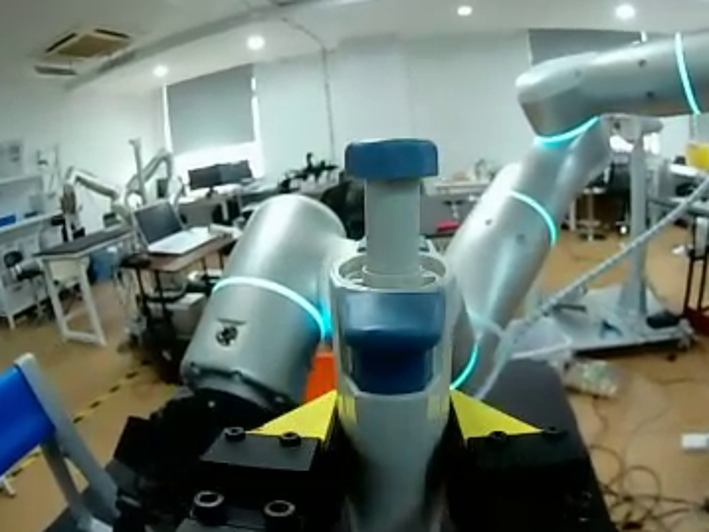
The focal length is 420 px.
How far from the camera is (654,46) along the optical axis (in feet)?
1.084

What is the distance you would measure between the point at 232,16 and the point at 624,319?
4.133 m

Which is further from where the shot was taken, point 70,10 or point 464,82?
point 464,82

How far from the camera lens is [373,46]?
184.71 inches

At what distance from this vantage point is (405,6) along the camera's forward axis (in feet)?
11.460

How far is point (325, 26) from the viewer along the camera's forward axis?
399.0 cm

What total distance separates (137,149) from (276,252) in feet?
9.958

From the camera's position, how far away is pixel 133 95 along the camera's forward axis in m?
5.260

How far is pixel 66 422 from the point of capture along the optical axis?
31.2 centimetres

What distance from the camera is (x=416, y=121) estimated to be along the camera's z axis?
192.88 inches

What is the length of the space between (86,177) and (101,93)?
335.8cm

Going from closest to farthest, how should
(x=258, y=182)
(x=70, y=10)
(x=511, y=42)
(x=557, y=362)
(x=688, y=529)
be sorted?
(x=688, y=529), (x=557, y=362), (x=70, y=10), (x=511, y=42), (x=258, y=182)

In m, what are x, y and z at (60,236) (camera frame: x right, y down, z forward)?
(-3.497, -0.280, 4.086)

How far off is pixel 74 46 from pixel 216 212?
2.938 m

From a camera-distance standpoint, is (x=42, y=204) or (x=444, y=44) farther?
(x=444, y=44)

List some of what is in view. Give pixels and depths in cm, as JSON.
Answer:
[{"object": "pipette", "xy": [395, 414], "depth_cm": 11.3}]

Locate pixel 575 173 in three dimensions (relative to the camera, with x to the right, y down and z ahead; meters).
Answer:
(0.268, -0.111, 0.453)

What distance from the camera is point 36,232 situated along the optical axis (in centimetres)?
372.1
